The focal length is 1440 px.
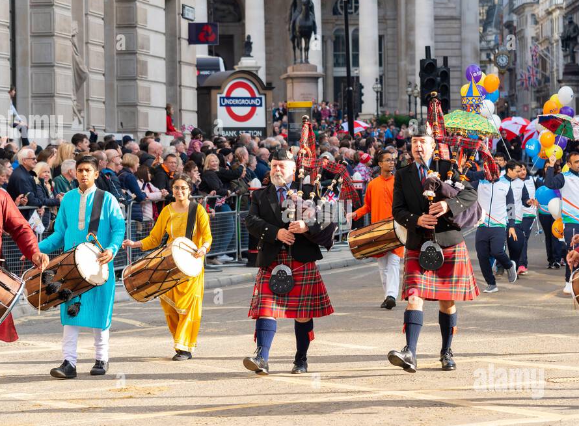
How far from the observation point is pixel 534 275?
68.4ft

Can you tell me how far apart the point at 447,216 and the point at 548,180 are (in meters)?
8.45

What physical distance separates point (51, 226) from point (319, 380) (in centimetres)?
721

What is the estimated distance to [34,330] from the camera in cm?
1513

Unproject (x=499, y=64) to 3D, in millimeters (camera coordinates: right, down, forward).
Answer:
(11320, -8038, 77791)

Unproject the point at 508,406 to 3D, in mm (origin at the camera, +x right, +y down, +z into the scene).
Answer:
(1491, 1321, 9777)

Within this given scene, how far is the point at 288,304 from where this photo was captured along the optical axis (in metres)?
11.5

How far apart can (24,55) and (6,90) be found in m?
1.89

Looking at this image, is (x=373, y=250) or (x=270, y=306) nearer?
(x=270, y=306)

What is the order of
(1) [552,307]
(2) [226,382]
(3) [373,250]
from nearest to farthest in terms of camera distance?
(2) [226,382] < (3) [373,250] < (1) [552,307]

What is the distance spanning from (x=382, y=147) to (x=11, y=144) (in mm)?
15401

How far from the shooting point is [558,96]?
27209 mm

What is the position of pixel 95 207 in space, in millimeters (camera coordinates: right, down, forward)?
(-1598, -42, 11903)

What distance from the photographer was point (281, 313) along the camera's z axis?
11.5 metres

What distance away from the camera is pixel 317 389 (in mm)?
10723

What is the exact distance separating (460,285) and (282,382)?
164 centimetres

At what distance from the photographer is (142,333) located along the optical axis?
14.7 meters

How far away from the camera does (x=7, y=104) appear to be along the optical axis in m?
24.9

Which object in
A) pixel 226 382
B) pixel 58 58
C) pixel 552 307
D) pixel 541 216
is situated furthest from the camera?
pixel 58 58

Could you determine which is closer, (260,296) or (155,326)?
(260,296)

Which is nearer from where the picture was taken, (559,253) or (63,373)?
(63,373)

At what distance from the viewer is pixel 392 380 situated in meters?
11.2

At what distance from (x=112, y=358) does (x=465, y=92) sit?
51.5ft
